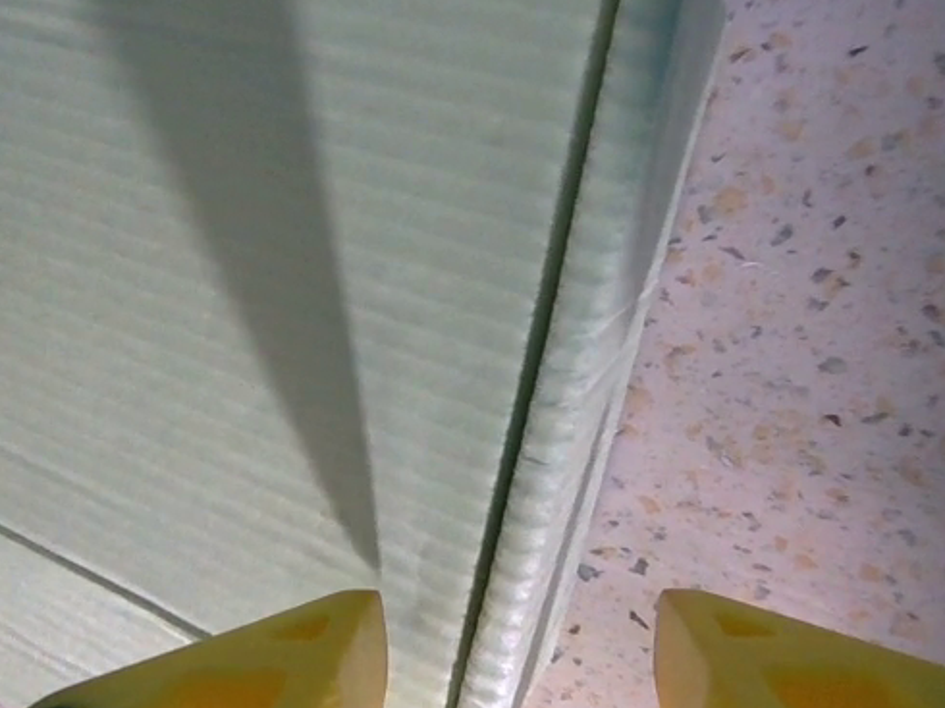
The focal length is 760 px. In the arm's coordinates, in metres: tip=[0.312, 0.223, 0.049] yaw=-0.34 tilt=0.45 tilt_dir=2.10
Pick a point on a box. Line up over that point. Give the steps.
Box: at (216, 244)
Spot straight below the gripper: (519, 627)
Offset right in the image ≈ -0.039 m
Offset up in the image ≈ 0.047 m
Image right, in the arm's axes = (cos(yaw), sin(yaw)) = (cos(-0.34), sin(-0.34)) = (0.943, -0.333)
Image up, in the arm's axes = (-sin(yaw), cos(yaw)) = (0.333, 0.943)
Move = offset right × image right + offset up × image up = -0.039 × (0.943, -0.333) + 0.047 × (0.333, 0.943) = (-0.021, 0.057) m
New position = tip + move = (0.312, 0.223) + (-0.021, 0.057) = (0.291, 0.280) m
Length of the move = √((-0.021)² + 0.057²) = 0.061 m
Lined up already (within 0.02 m)? 0.061 ≥ 0.02, so no
